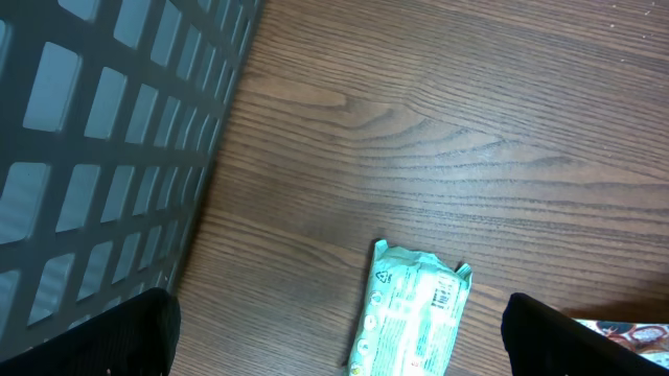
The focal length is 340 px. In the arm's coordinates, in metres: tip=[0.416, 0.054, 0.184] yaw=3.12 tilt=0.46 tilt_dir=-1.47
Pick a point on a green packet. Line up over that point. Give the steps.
Green packet: at (416, 292)
Spot straight below the gripper: (349, 229)
Error right in the picture ≈ 0.053 m
Error up in the picture ≈ -0.045 m
Picture right, in the arm's axes = (cos(yaw), sin(yaw)) = (cos(3.12), sin(3.12)) = (-1.000, 0.022)
Picture up, in the arm's axes = (-sin(yaw), cos(yaw)) = (-0.022, -1.000)
Move = error right · picture right + error up · picture up = 0.053 · (-1.000, 0.022) + (-0.045) · (-0.022, -1.000) = (-0.052, 0.046) m
Goal = tip + move = (0.416, 0.054) + (-0.052, 0.046) = (0.364, 0.100) m
Distance to move = √((-0.052)² + 0.046²) = 0.069 m
Lined up before moving (within 0.02 m)? 0.069 ≥ 0.02, so no
